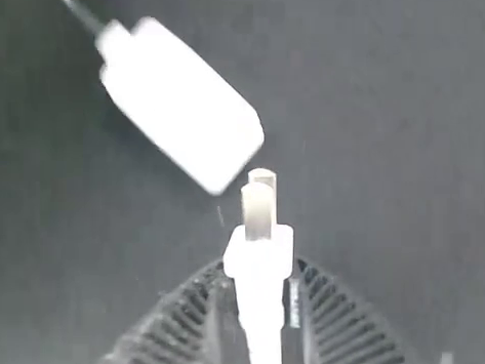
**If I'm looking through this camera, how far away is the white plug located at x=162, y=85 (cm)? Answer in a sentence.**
The white plug located at x=162, y=85 appears at a camera distance of 15.3 cm.

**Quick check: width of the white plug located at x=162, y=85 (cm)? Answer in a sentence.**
The span of the white plug located at x=162, y=85 from edge to edge is 3.4 cm.

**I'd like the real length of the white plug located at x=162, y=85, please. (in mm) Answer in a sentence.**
The actual length of the white plug located at x=162, y=85 is close to 68 mm.

